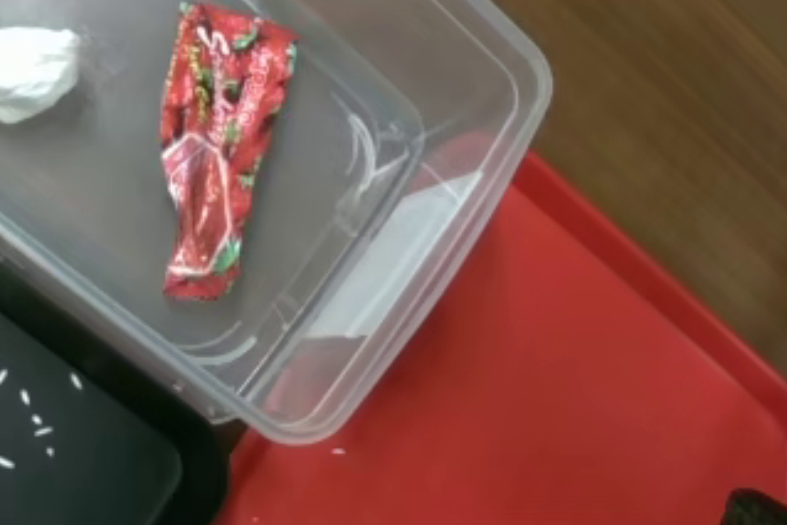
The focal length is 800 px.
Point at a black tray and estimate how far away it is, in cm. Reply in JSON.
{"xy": [124, 494], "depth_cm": 31.9}
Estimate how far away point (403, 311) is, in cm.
27.4
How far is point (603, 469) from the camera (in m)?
0.408
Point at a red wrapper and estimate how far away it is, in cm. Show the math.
Pixel: (235, 57)
Endpoints: (161, 144), (260, 167)
Span in the image = √((260 - 161)² + (167 - 144)²) = 102 px
True span ≈ 4.4 cm
Depth = focal length · true span / span in the image = 800 · 4.4 / 102 = 34.5 cm
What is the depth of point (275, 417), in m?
0.257
